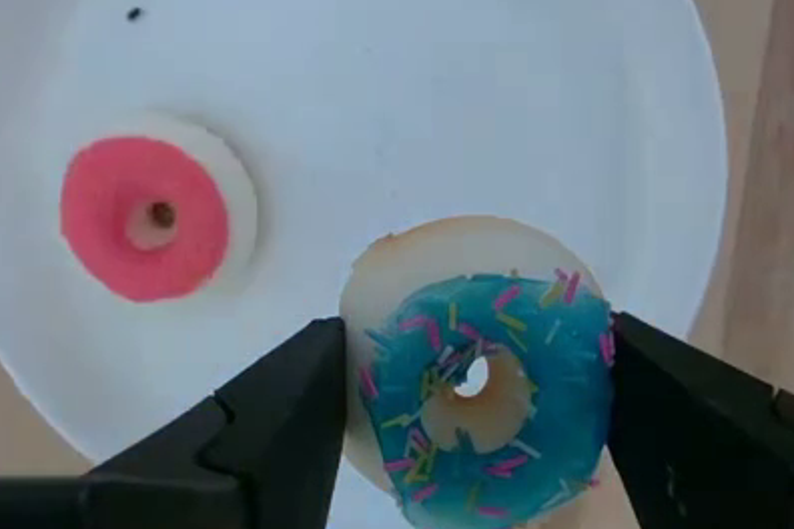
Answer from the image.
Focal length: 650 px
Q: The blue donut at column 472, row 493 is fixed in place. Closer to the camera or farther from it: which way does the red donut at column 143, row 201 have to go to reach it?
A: Closer
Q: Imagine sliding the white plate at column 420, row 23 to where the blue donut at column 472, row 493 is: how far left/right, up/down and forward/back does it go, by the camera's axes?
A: 6 mm to the right, 93 mm down, 72 mm back
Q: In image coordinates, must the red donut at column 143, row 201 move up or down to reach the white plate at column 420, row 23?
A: Up
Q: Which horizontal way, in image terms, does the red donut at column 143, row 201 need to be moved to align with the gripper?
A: Right
